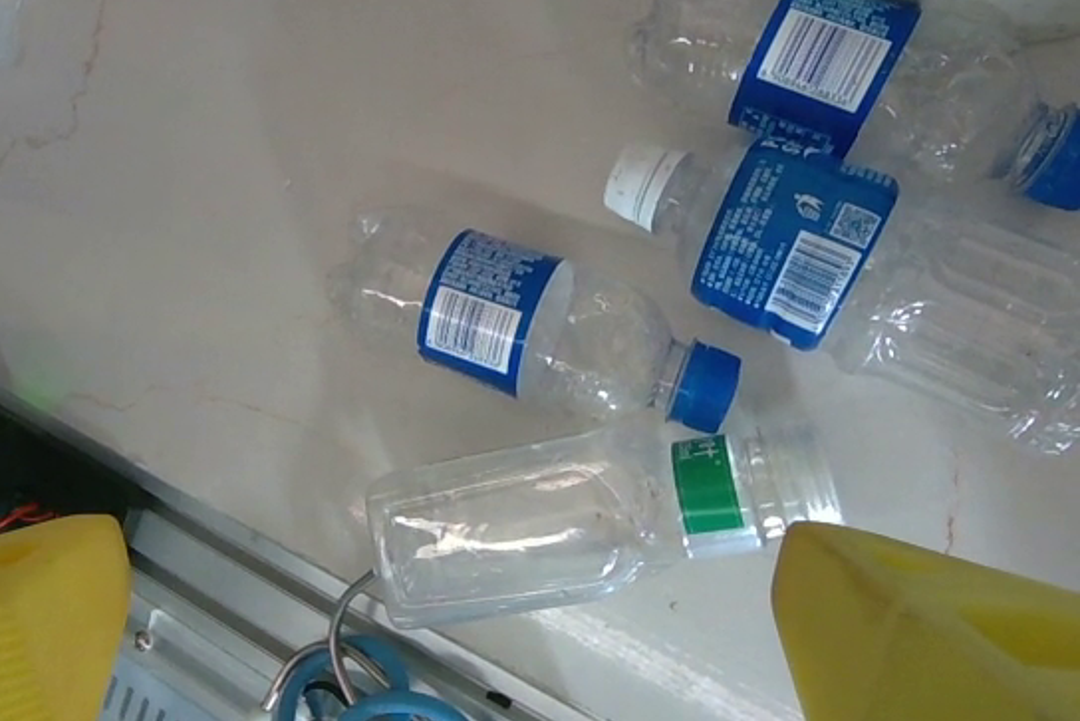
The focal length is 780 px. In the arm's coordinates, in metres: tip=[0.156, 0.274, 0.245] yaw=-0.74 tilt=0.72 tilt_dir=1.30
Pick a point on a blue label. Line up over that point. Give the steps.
Blue label: pixel (805, 215)
Spot straight below the gripper: (650, 460)
Gap right in the picture ≈ 0.051 m
Gap up in the picture ≈ 0.076 m
Picture right, in the arm's axes = (cos(yaw), sin(yaw)) = (cos(-0.74), sin(-0.74)) = (0.738, -0.674)
Picture up, in the arm's axes = (-sin(yaw), cos(yaw)) = (0.674, 0.738)
Move = gap right × picture right + gap up × picture up = 0.051 × (0.738, -0.674) + 0.076 × (0.674, 0.738) = (0.089, 0.022) m
Goal = tip + move = (0.156, 0.274) + (0.089, 0.022) = (0.245, 0.296) m
Distance to move = √(0.089² + 0.022²) = 0.092 m
Lined up before the move (within 0.02 m)? 0.092 ≥ 0.02, so no
